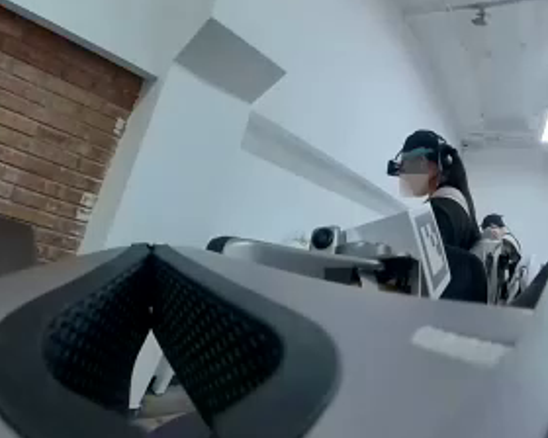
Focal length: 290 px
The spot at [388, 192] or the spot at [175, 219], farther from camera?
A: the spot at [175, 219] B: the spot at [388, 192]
B
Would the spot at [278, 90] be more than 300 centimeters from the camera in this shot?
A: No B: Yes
A
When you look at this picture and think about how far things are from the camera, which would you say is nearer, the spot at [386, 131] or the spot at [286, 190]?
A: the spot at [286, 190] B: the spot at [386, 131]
A
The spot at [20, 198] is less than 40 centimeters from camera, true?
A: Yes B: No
B
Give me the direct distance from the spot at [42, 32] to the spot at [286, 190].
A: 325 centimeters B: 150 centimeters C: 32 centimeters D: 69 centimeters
B
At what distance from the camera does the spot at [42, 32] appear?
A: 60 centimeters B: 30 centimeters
A
